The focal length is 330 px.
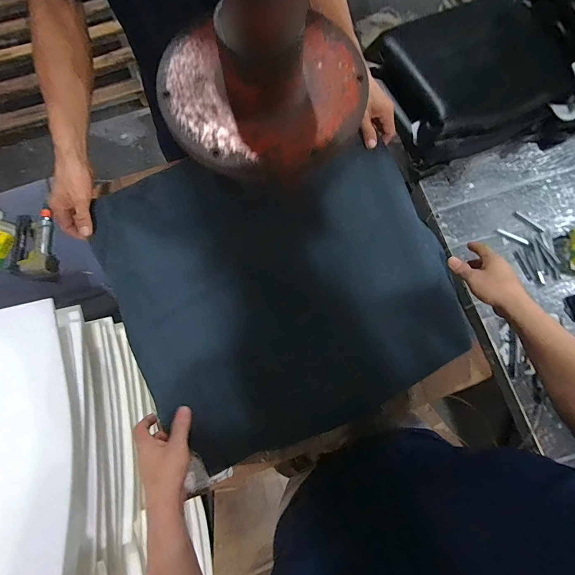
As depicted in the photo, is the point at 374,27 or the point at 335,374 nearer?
the point at 335,374

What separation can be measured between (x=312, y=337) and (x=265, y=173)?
46.4 cm

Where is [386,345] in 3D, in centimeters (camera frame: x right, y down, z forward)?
(18.6, 11.0, 60.6)

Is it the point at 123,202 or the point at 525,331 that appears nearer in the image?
the point at 525,331

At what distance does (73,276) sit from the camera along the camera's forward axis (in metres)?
1.04

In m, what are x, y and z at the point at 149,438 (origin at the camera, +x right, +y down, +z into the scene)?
(-0.212, 0.234, 0.502)

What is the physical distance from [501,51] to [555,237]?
2.029ft

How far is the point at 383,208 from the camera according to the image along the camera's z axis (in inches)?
24.99

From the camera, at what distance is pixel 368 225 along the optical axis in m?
0.63

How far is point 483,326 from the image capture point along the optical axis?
3.067 ft

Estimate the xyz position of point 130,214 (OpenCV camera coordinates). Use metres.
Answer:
(-0.296, -0.136, 0.630)

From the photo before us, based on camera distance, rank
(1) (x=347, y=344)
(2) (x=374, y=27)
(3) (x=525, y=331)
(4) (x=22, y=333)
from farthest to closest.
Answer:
(2) (x=374, y=27), (4) (x=22, y=333), (1) (x=347, y=344), (3) (x=525, y=331)

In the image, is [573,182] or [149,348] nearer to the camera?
[149,348]

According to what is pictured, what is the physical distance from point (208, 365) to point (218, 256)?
0.21 meters

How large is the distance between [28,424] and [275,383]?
52.8cm

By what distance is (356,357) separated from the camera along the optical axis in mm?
624

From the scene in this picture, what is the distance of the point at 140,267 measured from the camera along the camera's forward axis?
0.60 metres

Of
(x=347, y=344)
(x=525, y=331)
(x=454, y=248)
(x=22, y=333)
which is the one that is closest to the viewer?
(x=525, y=331)

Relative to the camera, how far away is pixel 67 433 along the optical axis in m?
0.68

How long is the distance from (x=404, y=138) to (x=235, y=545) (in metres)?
1.55

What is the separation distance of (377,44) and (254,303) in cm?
95.2

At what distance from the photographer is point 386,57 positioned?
104.4cm

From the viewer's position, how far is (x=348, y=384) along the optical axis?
620 millimetres
